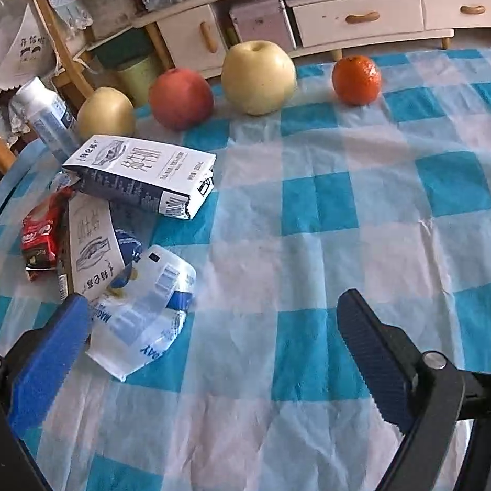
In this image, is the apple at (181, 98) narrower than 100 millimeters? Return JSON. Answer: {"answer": true}
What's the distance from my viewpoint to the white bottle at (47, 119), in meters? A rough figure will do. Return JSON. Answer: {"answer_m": 0.38}
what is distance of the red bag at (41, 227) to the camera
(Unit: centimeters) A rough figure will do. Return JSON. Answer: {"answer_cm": 30}
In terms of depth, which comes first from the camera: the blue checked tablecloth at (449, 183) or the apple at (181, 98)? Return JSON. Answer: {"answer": "blue checked tablecloth"}
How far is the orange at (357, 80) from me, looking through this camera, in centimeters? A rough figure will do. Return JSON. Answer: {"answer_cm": 27}
